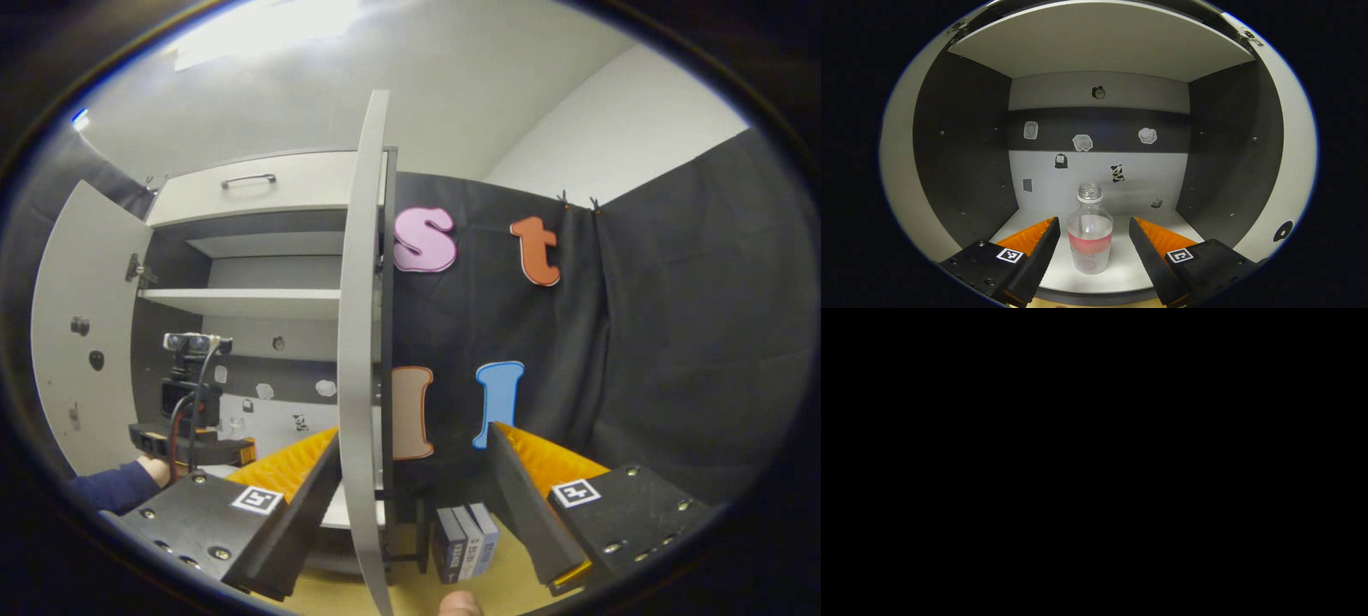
The bottle near (1089,238) lies at roughly 13.6 centimetres from the camera.
The spot at pixel (1130,109) lies at roughly 31.5 centimetres from the camera.
The spot at pixel (1135,142) lies at roughly 33.0 centimetres from the camera.
The spot at pixel (1133,212) lies at roughly 37.5 centimetres from the camera.
